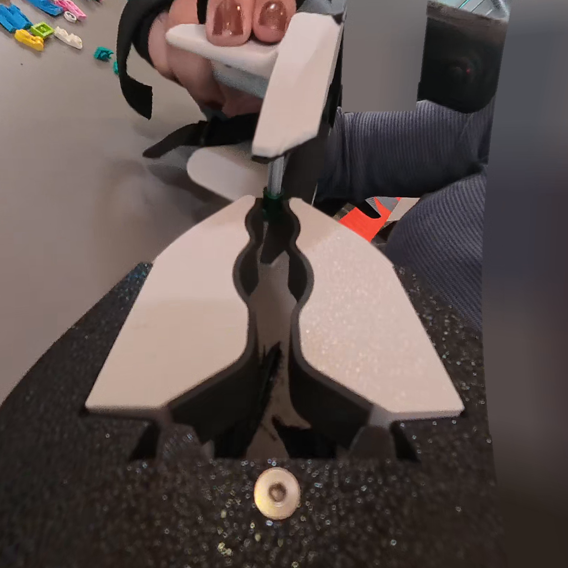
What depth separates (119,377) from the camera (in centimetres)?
7.1

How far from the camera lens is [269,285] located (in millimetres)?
249

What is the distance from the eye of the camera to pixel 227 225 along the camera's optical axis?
0.107m

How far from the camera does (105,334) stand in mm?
77

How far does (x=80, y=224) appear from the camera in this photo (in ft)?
0.547

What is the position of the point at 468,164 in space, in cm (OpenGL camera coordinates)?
(18.1, 12.0, -36.7)

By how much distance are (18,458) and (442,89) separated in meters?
0.227

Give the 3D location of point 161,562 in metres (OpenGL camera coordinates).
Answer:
(-0.014, -0.031, -0.048)

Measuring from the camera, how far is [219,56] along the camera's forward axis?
115 millimetres

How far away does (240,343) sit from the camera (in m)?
0.077

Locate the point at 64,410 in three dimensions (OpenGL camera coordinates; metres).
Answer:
(-0.036, -0.020, -0.066)

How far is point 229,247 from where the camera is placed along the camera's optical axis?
0.101 meters

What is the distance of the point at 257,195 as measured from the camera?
0.555ft
